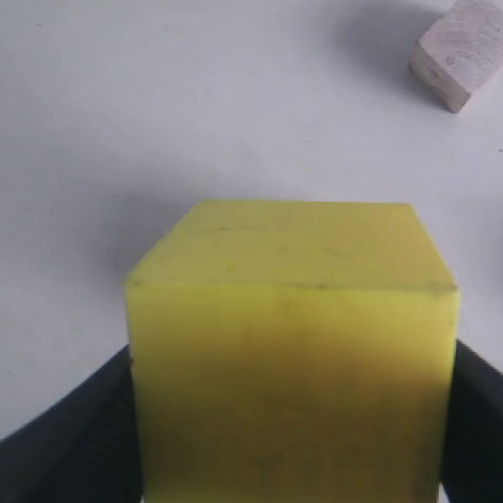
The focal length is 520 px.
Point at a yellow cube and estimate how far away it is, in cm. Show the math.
Location: (291, 325)
Endpoints: (131, 352), (454, 352)
Apparent span = 454 - 131 = 323 px
Physical span ~ 5.4 cm
Distance = focal length * physical span / apparent span = 520 * 5.4 / 323 = 8.7 cm
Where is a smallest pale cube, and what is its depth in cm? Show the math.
Location: (473, 41)
Endpoints: (437, 21), (492, 76)
Apparent span = sqrt((492 - 437)**2 + (76 - 21)**2) = 78 px
Physical span ~ 3.8 cm
Distance = focal length * physical span / apparent span = 520 * 3.8 / 78 = 25.3 cm
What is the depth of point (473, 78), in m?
0.253
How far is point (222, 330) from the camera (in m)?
0.085
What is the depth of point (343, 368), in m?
0.086
